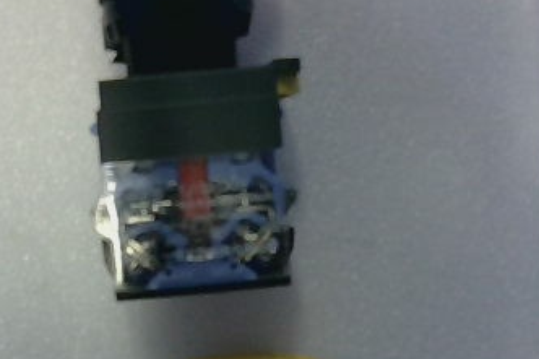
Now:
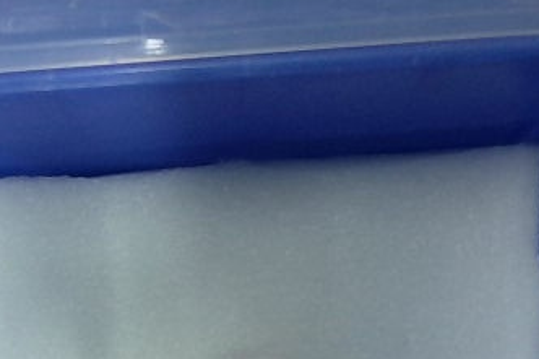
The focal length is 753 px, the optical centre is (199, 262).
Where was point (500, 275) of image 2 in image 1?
out of view
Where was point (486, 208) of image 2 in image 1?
out of view
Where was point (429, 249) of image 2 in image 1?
out of view
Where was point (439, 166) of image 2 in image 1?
out of view
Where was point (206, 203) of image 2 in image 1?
out of view
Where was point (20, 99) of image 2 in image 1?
out of view
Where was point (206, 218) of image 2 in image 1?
out of view
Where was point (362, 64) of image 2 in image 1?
out of view
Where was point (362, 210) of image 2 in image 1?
out of view
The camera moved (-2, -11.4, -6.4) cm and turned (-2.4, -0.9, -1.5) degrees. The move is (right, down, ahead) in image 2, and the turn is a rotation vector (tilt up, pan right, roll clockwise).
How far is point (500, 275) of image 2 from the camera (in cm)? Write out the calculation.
Match in image 1: out of view, so can't triangulate
Depth ≈ 21.5 cm
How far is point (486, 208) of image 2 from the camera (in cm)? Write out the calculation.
Match in image 1: out of view, so can't triangulate
Depth ≈ 21.2 cm
